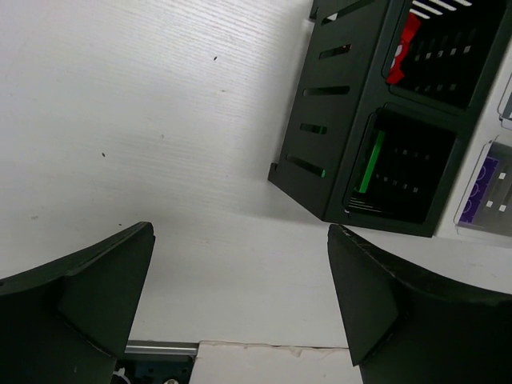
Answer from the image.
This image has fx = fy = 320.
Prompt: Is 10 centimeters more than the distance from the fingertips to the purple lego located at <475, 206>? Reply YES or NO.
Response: NO

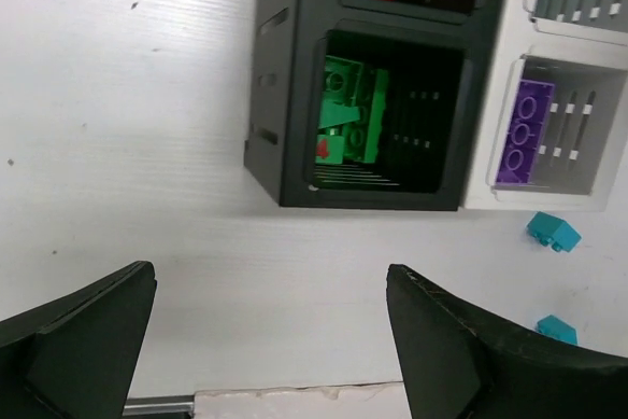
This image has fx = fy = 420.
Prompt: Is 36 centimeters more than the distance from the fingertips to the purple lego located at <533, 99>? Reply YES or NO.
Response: YES

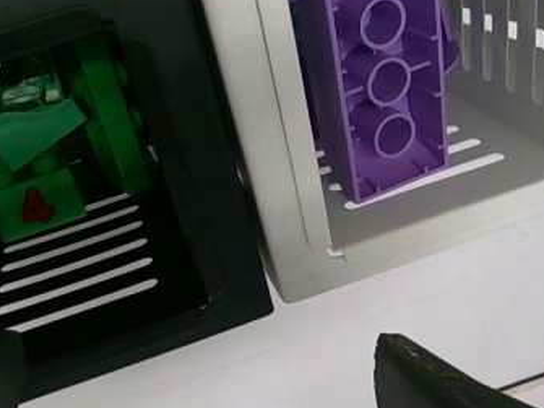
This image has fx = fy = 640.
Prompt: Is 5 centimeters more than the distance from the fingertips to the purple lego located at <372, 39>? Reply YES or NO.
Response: NO

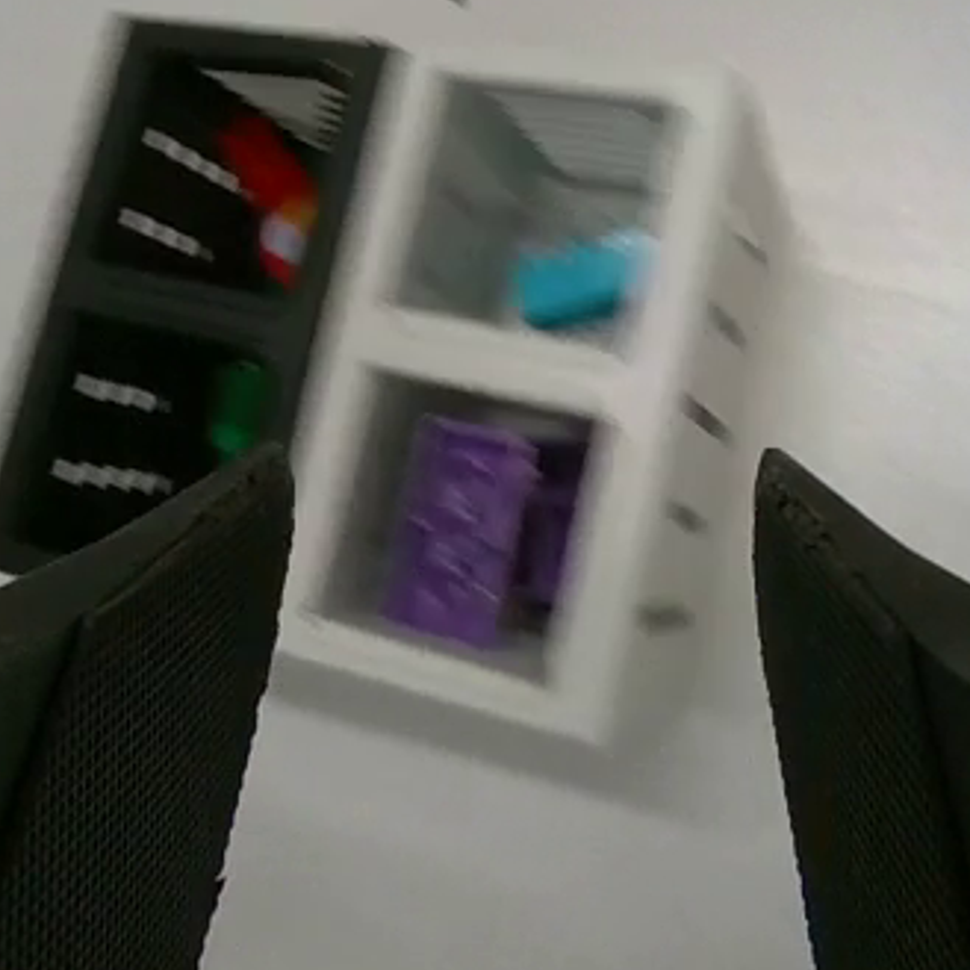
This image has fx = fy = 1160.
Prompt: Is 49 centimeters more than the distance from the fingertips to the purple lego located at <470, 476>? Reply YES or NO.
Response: YES

